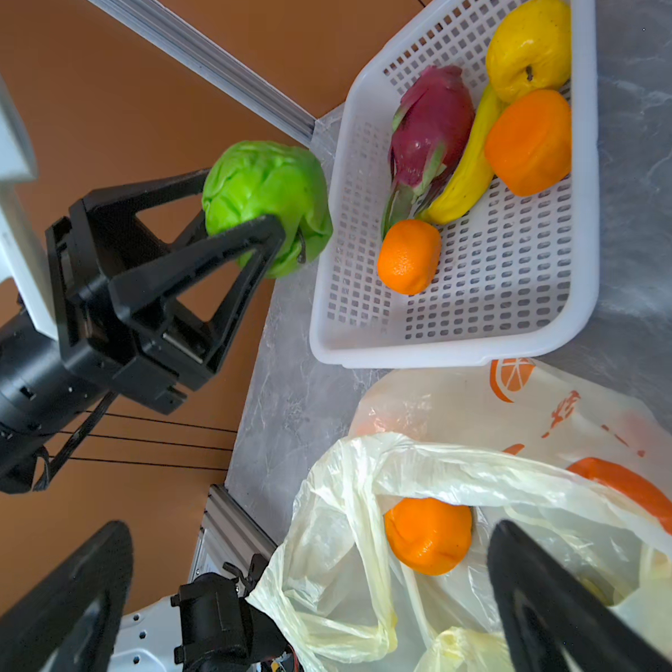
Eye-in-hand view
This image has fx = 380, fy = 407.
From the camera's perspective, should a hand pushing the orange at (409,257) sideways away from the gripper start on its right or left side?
left
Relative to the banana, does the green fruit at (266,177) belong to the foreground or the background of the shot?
the foreground
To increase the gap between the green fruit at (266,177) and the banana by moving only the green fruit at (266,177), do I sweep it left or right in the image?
left
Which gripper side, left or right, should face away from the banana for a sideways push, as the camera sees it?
left
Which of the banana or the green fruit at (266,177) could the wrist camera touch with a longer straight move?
the banana
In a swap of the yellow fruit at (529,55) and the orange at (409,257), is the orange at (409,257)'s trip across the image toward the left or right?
right
